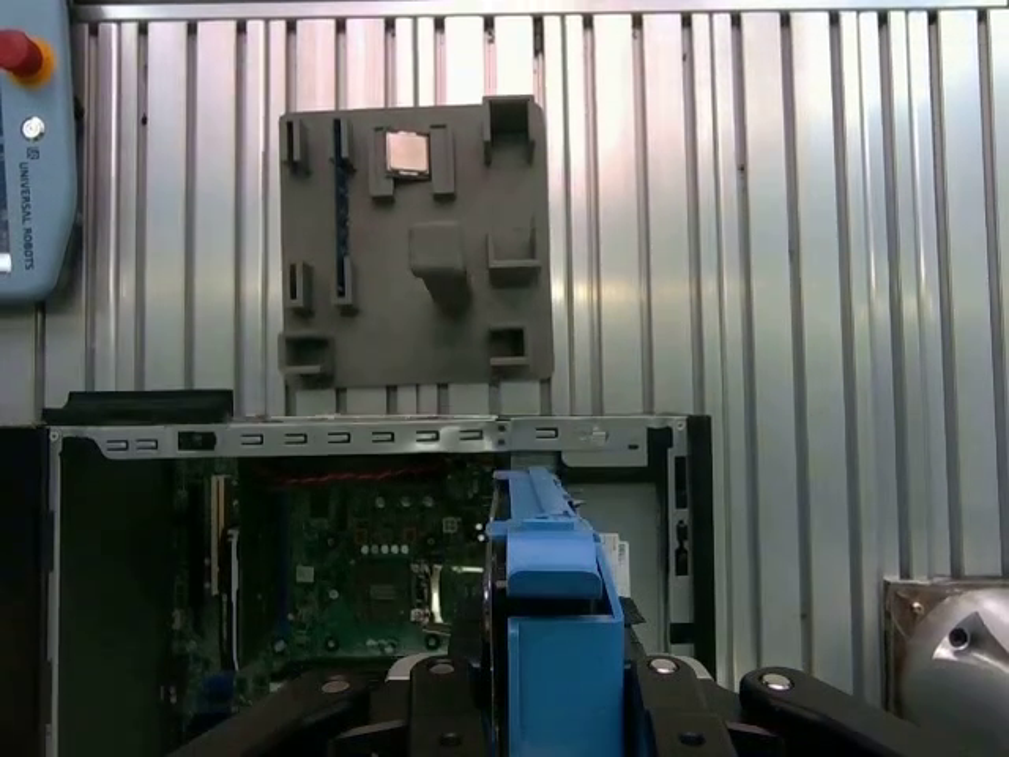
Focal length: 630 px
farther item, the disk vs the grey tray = grey tray
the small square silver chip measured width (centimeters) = 3.1
